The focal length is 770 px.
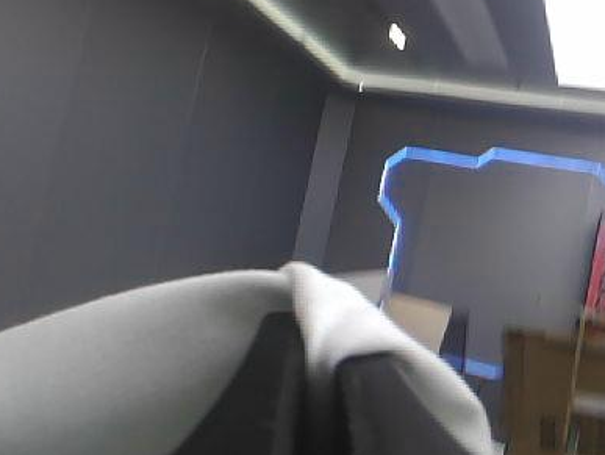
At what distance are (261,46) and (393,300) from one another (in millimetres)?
1862

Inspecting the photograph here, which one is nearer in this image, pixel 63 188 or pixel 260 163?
pixel 63 188

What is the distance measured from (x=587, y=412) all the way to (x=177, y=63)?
2.761 metres

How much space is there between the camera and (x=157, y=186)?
4.001 m

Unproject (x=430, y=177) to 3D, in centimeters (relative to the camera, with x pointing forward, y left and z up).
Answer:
(579.8, -96.6, 37.8)

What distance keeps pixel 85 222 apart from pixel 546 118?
3.595 metres

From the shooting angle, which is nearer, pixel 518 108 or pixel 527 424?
pixel 527 424

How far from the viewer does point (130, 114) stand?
367.7 cm

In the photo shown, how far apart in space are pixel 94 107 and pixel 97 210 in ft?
1.579

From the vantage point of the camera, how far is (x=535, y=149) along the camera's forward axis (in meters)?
5.645

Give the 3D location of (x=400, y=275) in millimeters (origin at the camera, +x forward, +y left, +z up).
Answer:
(5599, -709, -346)

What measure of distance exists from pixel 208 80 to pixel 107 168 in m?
1.018

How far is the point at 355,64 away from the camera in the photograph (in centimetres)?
578.0

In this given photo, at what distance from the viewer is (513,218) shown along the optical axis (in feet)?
18.068

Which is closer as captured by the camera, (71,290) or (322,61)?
(71,290)

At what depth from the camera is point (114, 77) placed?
3515mm

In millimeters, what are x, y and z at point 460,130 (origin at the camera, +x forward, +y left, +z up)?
(5862, -1208, 742)

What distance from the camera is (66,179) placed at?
10.894 ft

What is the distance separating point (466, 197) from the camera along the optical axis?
565.7 centimetres

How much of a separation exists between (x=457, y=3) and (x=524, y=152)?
2.005 metres

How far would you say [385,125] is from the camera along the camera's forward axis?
19.886 ft
